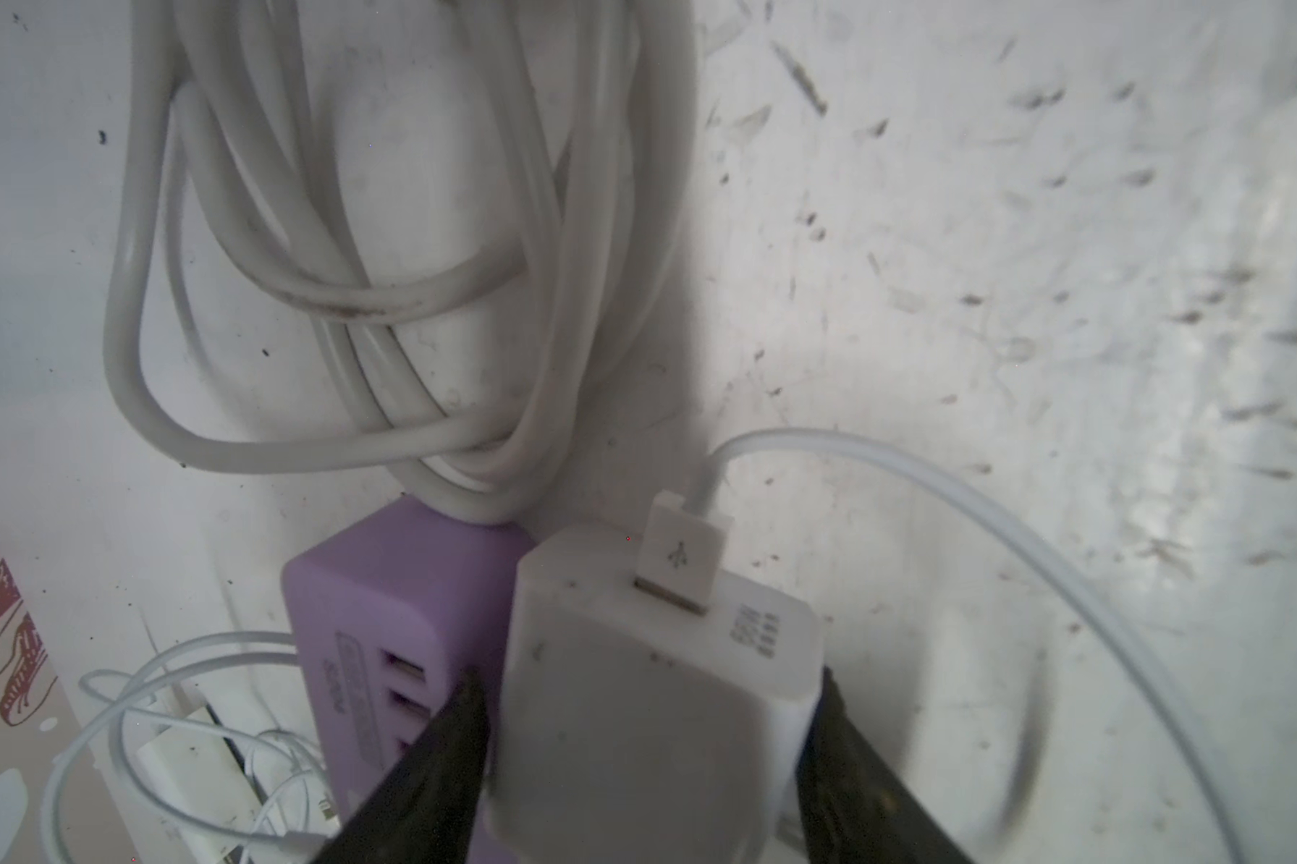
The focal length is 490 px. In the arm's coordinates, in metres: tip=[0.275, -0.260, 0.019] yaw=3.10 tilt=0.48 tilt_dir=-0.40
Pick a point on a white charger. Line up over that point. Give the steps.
White charger: at (619, 737)
Where the gripper would land: (629, 706)
Gap right in the image ≈ 0.005 m (measured parallel to the ground, though from here the point appears left of the landing spot)
Gap up in the image ≈ 0.009 m (measured parallel to the ground, though from here the point appears below the landing spot)
Image right, in the arm's axes = (cos(yaw), sin(yaw)) = (cos(3.10), sin(3.10)) = (-0.999, 0.042)
Image up, in the arm's axes = (-sin(yaw), cos(yaw)) = (-0.042, -0.999)
Move = gap right × image right + gap up × image up = 0.005 × (-0.999, 0.042) + 0.009 × (-0.042, -0.999) = (-0.005, -0.009) m
New position = tip + move = (0.275, -0.260) + (-0.005, -0.009) = (0.270, -0.269) m
Length of the move = √((-0.005)² + (-0.009)²) = 0.010 m
Lined up before the move (within 0.02 m)? 0.010 < 0.02, so yes
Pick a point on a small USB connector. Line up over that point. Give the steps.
Small USB connector: at (682, 552)
Where the gripper would land: (629, 706)
Gap right in the image ≈ 0.010 m
Gap up in the image ≈ 0.034 m
Image right, in the arm's axes = (cos(yaw), sin(yaw)) = (cos(3.10), sin(3.10)) = (-0.999, 0.042)
Image up, in the arm's axes = (-sin(yaw), cos(yaw)) = (-0.042, -0.999)
Move = gap right × image right + gap up × image up = 0.010 × (-0.999, 0.042) + 0.034 × (-0.042, -0.999) = (-0.011, -0.034) m
New position = tip + move = (0.275, -0.260) + (-0.011, -0.034) = (0.264, -0.294) m
Length of the move = √((-0.011)² + (-0.034)²) = 0.036 m
Lined up before the move (within 0.02 m)? 0.036 ≥ 0.02, so no
